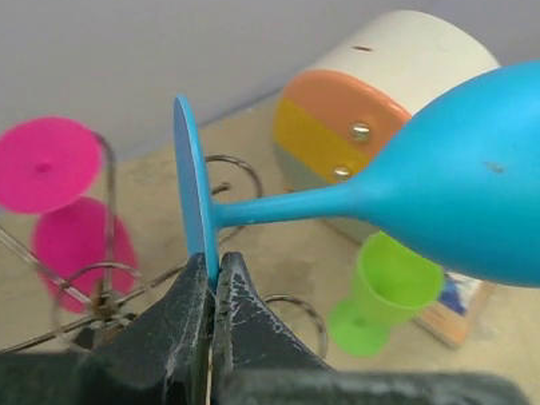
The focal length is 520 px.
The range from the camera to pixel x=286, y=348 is 83 mm.
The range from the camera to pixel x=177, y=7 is 613 mm.
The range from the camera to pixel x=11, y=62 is 531 mm.
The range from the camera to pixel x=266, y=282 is 669 mm.
